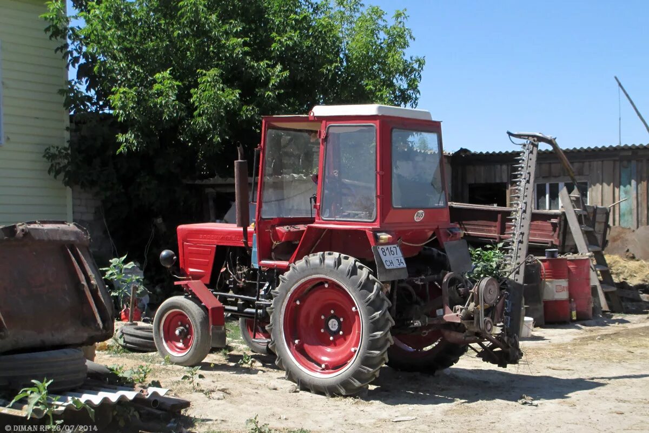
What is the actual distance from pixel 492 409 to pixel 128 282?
616cm

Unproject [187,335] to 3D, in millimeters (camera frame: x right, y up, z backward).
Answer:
(-1510, -1313, -7512)

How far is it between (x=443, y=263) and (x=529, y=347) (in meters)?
2.72

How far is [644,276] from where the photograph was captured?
13445 millimetres

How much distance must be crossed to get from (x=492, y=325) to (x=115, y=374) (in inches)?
131

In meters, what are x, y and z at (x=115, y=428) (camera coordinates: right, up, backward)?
(-1.37, -1.39, -4.48)

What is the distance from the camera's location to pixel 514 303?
21.8 feet

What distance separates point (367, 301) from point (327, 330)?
2.43ft

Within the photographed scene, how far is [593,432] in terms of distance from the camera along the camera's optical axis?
200 inches

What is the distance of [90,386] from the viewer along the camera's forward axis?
4754 millimetres

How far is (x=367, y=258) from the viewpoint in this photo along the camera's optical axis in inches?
256

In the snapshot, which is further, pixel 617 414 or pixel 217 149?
pixel 217 149

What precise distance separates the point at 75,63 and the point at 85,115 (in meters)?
0.94

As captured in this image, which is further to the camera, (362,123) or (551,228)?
(551,228)

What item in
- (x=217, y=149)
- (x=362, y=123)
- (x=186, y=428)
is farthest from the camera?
(x=217, y=149)

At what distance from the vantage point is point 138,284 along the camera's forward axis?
10.5m

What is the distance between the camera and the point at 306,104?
488 inches

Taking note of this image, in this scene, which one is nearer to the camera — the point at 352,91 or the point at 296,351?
the point at 296,351

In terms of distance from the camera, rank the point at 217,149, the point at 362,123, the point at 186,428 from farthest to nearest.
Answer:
the point at 217,149, the point at 362,123, the point at 186,428

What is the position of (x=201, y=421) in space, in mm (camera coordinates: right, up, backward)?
(-931, -1553, -5160)

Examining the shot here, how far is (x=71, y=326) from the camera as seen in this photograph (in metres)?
4.83

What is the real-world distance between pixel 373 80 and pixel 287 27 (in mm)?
1851

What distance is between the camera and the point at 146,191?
11781 millimetres
